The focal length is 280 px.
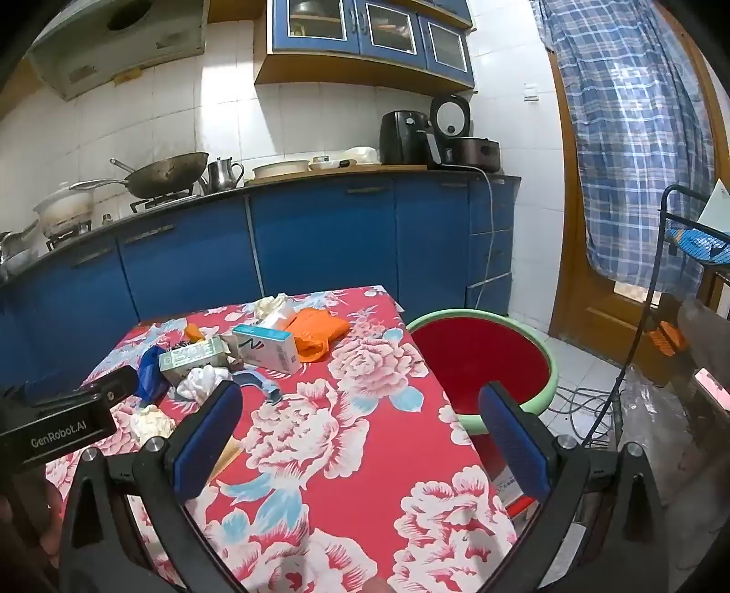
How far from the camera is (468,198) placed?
1.051 m

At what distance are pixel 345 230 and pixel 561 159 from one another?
3.477ft

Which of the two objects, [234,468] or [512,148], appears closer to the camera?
[234,468]

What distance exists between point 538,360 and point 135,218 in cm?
90.4

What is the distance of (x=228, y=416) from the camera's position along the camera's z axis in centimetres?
9.1

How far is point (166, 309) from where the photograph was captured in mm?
634

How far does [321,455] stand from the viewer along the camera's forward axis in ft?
0.693

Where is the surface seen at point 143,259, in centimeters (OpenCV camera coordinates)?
(-57.6, -11.3, 56.3)

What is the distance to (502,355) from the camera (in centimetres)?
43.8

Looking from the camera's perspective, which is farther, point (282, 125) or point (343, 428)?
point (282, 125)

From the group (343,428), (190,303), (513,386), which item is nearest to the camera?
(343,428)

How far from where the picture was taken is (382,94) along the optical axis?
120.6 centimetres

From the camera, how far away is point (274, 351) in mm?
312

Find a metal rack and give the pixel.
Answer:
[685, 246]

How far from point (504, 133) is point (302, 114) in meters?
1.015

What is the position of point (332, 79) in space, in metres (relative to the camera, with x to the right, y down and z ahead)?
(-0.148, -1.078, 1.035)

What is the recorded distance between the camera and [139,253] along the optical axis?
55.4 cm

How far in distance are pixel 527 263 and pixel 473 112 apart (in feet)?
2.933
